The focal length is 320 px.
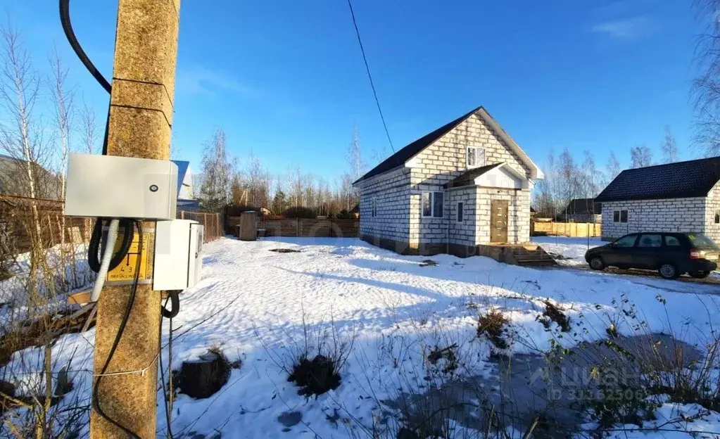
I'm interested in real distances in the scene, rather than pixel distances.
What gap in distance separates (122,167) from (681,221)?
26.7 m

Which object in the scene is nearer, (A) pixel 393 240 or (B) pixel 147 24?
(B) pixel 147 24

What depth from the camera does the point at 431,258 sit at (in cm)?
1428

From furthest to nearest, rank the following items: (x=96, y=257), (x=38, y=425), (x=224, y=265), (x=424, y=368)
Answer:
(x=224, y=265)
(x=424, y=368)
(x=38, y=425)
(x=96, y=257)

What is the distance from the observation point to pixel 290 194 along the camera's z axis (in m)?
51.4

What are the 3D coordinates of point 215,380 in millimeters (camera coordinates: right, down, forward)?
(-1713, 1900, 3822)

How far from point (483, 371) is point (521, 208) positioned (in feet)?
39.2

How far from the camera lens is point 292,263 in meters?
12.8

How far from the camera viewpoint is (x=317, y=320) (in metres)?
5.84

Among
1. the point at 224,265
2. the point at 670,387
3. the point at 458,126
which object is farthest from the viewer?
the point at 458,126

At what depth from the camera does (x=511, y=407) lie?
3430mm

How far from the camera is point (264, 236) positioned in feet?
86.8

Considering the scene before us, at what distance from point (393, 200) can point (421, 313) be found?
36.8 ft

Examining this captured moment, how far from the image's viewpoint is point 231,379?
3.98 meters

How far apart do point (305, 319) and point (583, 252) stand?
17302mm

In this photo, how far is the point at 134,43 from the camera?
66.0 inches

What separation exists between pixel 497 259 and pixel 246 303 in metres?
10.1

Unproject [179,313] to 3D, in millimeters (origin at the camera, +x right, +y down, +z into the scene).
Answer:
(-3416, 1782, 6133)

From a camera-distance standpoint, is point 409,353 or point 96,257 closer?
point 96,257

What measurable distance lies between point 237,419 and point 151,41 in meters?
3.41

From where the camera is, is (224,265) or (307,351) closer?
(307,351)

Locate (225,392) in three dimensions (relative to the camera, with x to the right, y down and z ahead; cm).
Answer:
(-156, 200, 375)

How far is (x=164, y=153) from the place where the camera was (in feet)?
5.81
